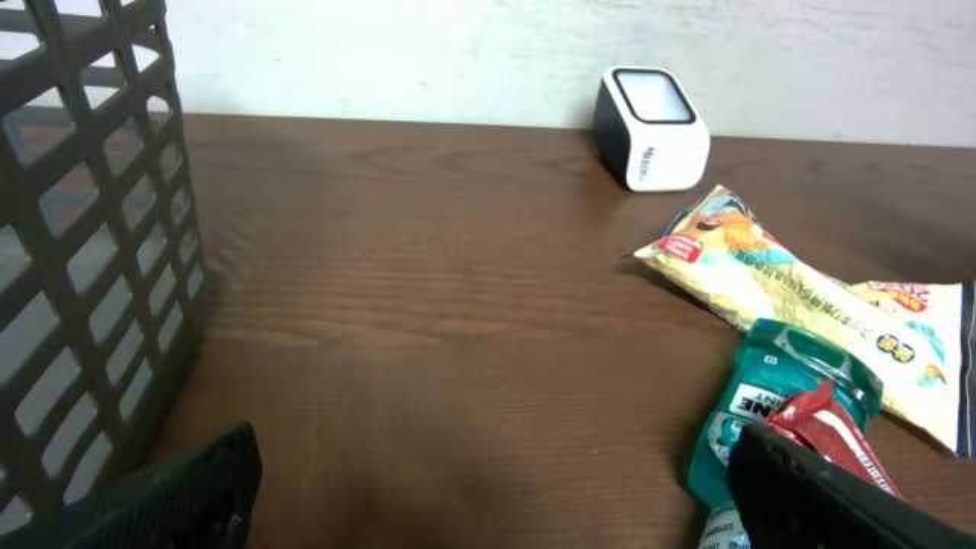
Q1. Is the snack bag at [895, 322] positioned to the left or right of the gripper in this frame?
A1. right

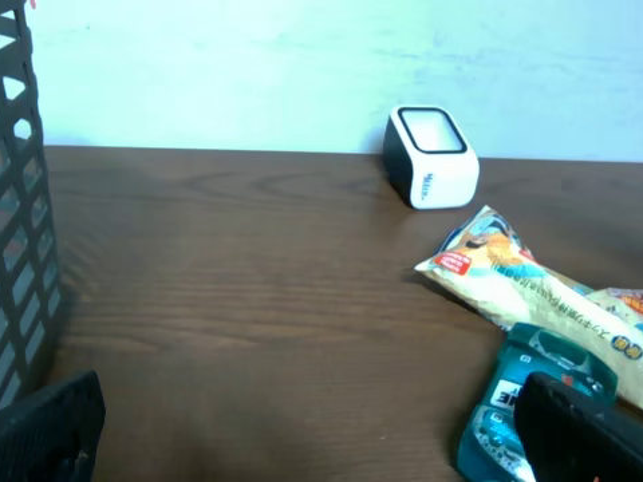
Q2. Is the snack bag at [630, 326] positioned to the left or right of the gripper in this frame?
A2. right

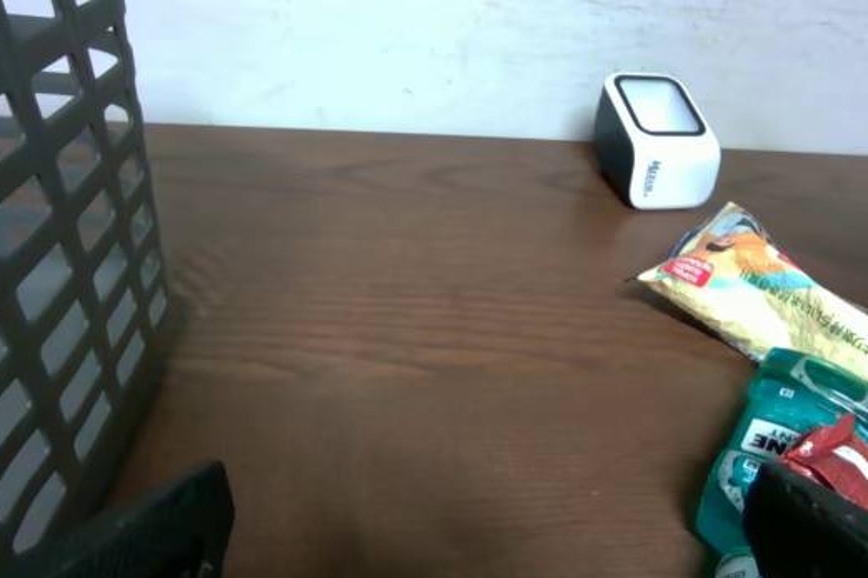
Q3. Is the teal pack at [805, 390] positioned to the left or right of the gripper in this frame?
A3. right

